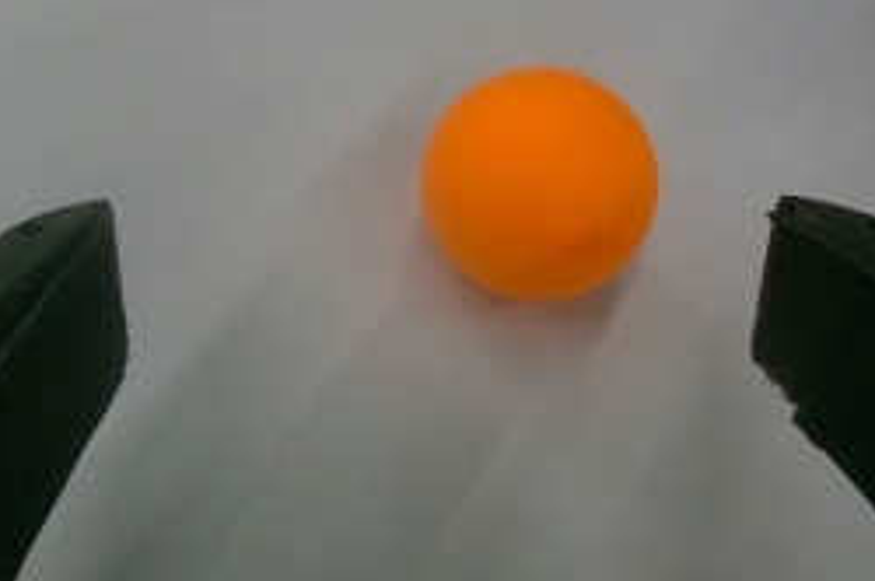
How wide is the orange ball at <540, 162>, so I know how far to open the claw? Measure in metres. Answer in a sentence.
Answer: The orange ball at <540, 162> is roughly 0.037 m across.
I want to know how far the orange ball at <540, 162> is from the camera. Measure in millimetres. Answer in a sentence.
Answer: From the viewpoint of this photo, the orange ball at <540, 162> is 116 mm away.
